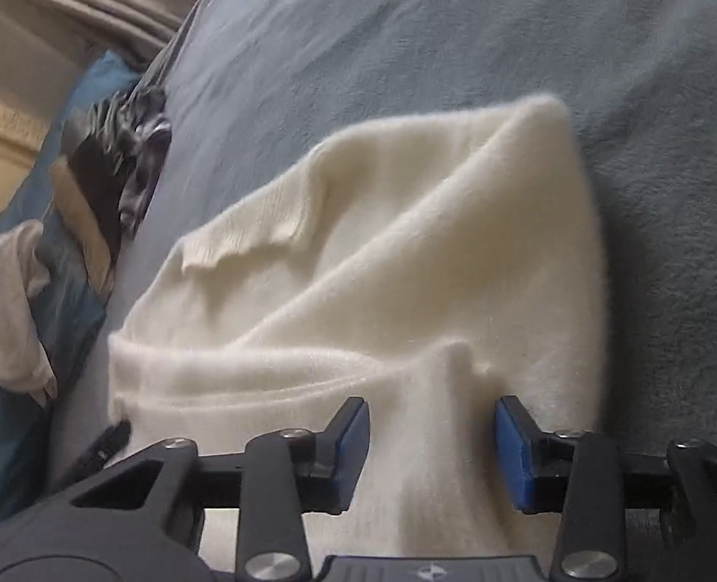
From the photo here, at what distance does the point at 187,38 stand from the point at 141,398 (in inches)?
29.01

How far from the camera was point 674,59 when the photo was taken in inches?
6.50

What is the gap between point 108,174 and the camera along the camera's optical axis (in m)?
0.744

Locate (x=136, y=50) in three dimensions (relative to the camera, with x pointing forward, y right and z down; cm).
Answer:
(150.8, -72.8, -75.0)

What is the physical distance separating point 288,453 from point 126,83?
1.300m

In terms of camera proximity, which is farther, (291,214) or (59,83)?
(59,83)

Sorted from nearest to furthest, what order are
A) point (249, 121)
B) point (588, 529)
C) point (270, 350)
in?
point (588, 529) → point (270, 350) → point (249, 121)

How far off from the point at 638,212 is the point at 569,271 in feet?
0.107

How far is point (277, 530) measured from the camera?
2.65 inches

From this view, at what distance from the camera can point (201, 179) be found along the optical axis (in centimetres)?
51.2

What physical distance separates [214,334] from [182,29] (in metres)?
0.797

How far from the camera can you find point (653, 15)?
177mm

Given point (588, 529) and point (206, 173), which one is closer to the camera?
point (588, 529)

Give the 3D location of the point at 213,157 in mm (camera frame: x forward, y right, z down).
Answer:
(510, -145, -129)

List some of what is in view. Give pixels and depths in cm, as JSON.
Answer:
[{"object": "cream fuzzy knit sweater", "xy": [408, 248], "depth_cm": 18.5}]

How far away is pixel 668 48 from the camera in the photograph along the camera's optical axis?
168 mm

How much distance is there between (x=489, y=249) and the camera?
0.178 m

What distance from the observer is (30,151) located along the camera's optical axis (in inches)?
56.60
